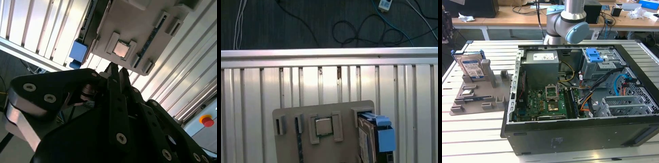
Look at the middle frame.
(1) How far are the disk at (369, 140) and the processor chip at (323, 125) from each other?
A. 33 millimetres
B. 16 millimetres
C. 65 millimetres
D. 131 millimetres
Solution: D.
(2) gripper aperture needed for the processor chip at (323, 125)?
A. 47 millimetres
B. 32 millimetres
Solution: B.
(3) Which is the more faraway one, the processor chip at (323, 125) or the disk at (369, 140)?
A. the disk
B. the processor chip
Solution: B.
